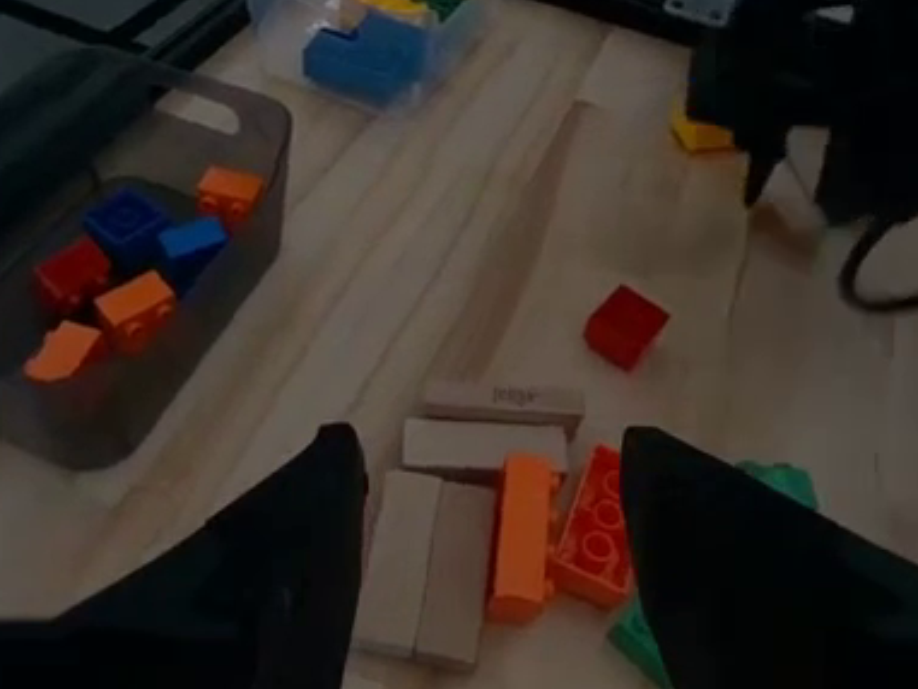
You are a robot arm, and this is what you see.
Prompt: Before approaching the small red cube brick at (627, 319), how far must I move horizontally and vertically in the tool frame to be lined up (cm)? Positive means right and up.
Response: 9.0, -7.5

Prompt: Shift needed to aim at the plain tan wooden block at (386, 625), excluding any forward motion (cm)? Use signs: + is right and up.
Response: -2.8, -15.6

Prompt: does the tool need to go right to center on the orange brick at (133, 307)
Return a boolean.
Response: false

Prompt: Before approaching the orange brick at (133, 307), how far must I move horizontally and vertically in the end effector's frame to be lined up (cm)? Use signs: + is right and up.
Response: -15.0, -5.6

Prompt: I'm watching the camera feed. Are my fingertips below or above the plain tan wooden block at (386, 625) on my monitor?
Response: above

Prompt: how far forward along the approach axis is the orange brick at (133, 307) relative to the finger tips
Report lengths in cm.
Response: 24.8

